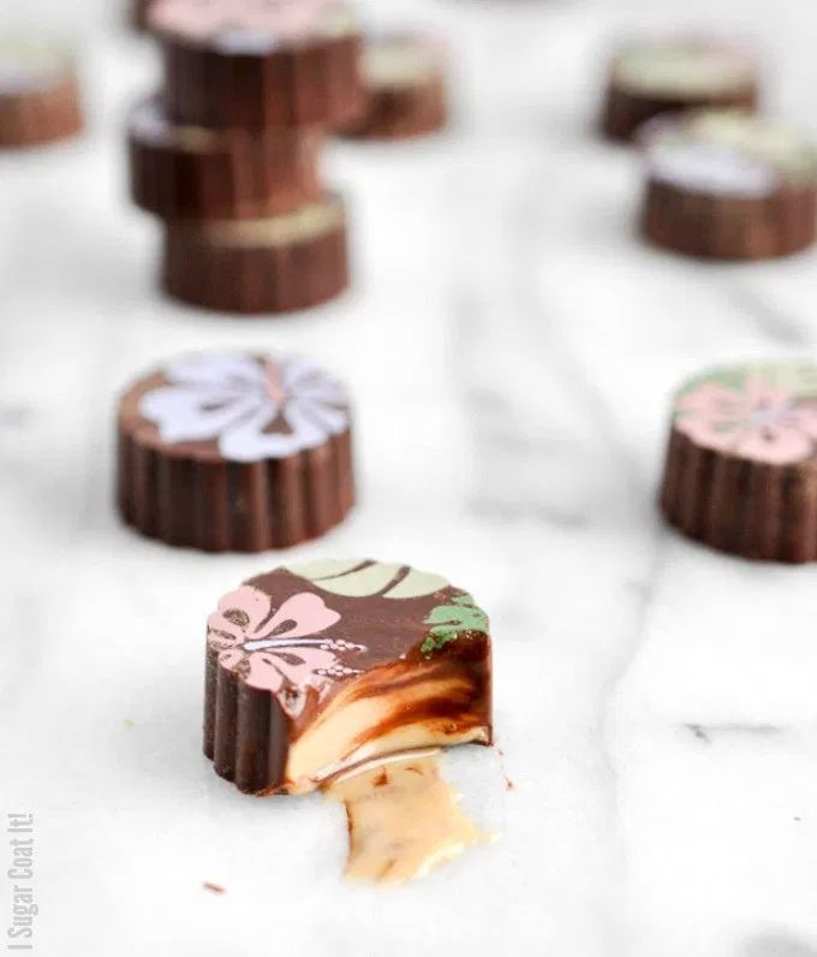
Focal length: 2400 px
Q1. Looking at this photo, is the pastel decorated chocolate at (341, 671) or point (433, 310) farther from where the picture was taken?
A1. point (433, 310)

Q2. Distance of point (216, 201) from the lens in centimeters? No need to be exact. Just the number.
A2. 34

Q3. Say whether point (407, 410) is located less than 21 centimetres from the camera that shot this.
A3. No

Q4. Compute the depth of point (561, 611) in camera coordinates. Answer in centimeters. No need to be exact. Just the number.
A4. 28

